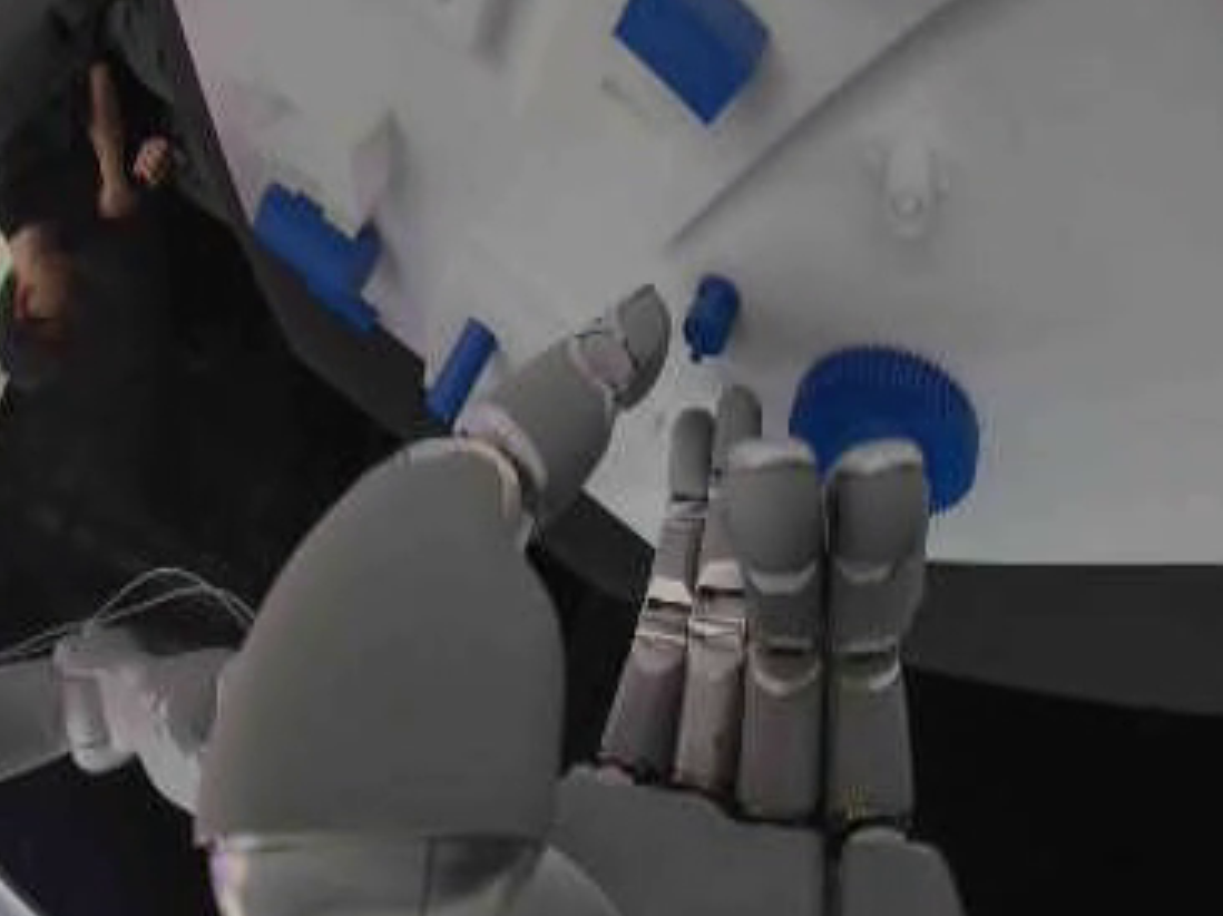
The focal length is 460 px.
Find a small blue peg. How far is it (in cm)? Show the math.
Location: (710, 315)
Edges: (692, 355), (728, 283)
Size in pixels = √((728 − 692)² + (355 − 283)²) = 80 px
Real size ≈ 2.0 cm
Distance from the camera = focal length × real size / size in pixels = 460 × 2.0 / 80 = 11.5 cm
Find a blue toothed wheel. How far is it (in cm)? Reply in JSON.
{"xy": [893, 419], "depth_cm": 10.6}
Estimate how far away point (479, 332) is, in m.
0.185
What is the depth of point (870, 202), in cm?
8.0
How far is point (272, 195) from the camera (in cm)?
16.8
